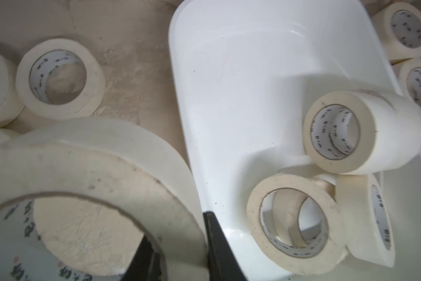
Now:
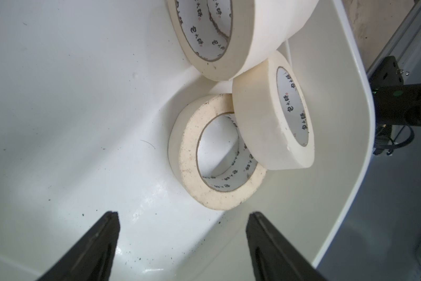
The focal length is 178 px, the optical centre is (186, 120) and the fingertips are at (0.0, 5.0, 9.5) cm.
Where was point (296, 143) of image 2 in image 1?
[383, 246]
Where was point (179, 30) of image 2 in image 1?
[307, 134]
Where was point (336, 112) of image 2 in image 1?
[420, 243]
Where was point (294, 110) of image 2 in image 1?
[379, 223]
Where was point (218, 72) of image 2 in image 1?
[332, 167]
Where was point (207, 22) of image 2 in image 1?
[326, 137]
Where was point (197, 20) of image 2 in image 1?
[320, 133]
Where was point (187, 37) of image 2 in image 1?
[312, 139]
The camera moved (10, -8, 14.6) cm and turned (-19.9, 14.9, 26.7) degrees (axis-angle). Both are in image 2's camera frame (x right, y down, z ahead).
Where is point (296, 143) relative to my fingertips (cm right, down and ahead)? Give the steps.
In image 1: (383, 246)
Lens distortion: small, but non-square pixels can throw off triangulation
Depth: about 16.2 cm
Right of the camera: about 10.0 cm
Down from the camera: about 1.9 cm
Offset = (right, down, depth) - fingertips = (10.0, 1.9, 16.2) - (0.0, 5.0, 9.5) = (10.0, -3.1, 6.7) cm
Is that point where the fingertips would close? no
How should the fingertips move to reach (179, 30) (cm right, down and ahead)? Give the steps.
In image 1: (307, 134)
Lens distortion: small
Corrected for the turn = (307, 134) rotated by (19.9, -14.9, -26.7) degrees = (236, 31)
Shift in x = 236 - 179 = 57 px
Pixels from centre = 236 - 186 = 50 px
Depth = (focal length * move right - pixels from centre * move ahead) / shift = (178 * 10 - 50 * 14.6) / 57 = (1780 - 730) / 57 = 1050 / 57 = 18.4 cm
Right of the camera: about -0.7 cm
Down from the camera: about -8.7 cm
Offset = (right, down, depth) - fingertips = (-0.7, -8.7, 18.4) - (0.0, 5.0, 9.5) = (-0.7, -13.7, 8.9) cm
Is that point where the fingertips would close? no
